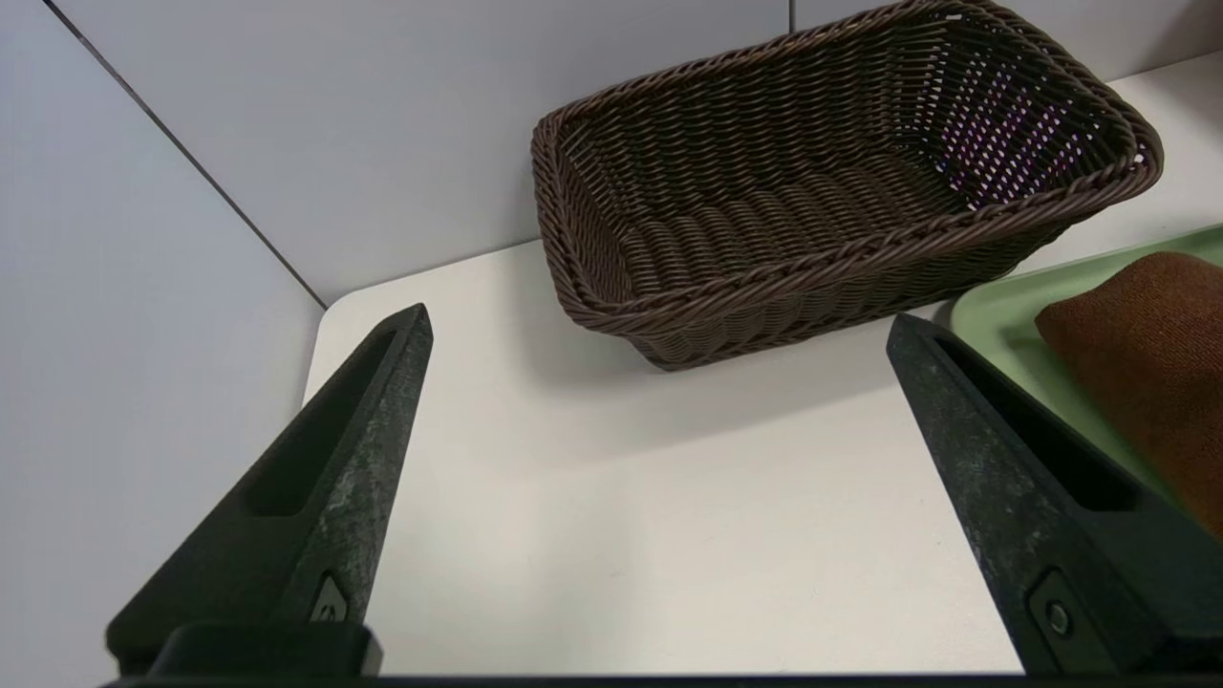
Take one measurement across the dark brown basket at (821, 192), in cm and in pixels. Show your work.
True size ≈ 29.8 cm
Edges: (546, 259), (1117, 93)
Apparent size = √((1117 − 546)² + (259 − 93)²) = 595 px
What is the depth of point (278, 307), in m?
0.458
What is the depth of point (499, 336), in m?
0.443
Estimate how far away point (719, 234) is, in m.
0.434
